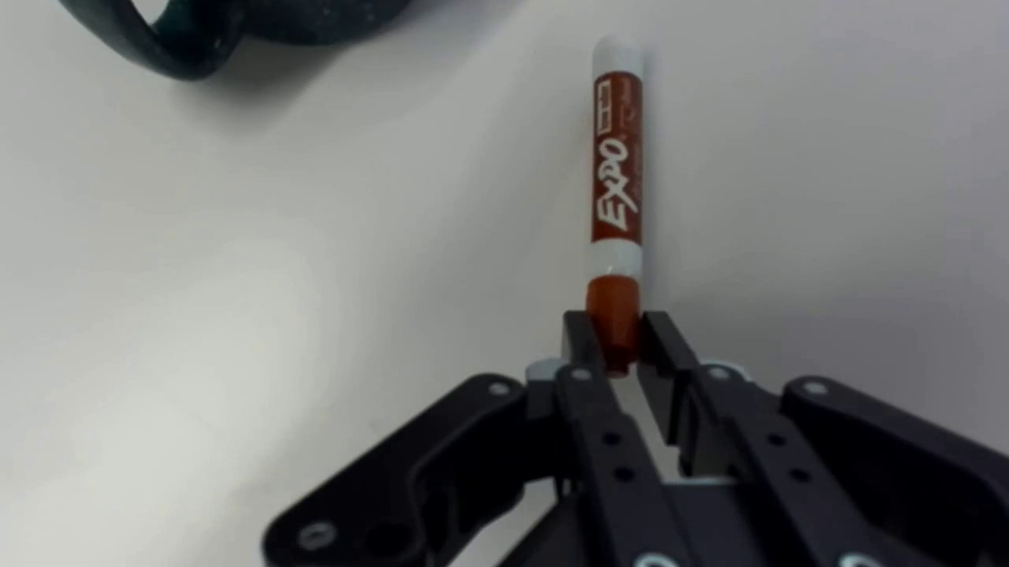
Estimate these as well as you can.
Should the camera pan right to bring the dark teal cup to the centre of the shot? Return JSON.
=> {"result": "no"}
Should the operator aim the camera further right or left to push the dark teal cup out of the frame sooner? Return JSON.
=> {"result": "right"}
